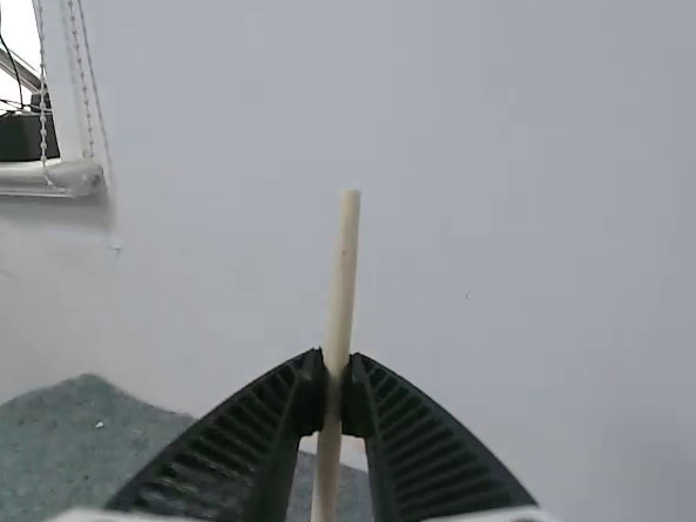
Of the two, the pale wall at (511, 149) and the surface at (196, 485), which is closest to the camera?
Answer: That would be the surface at (196, 485).
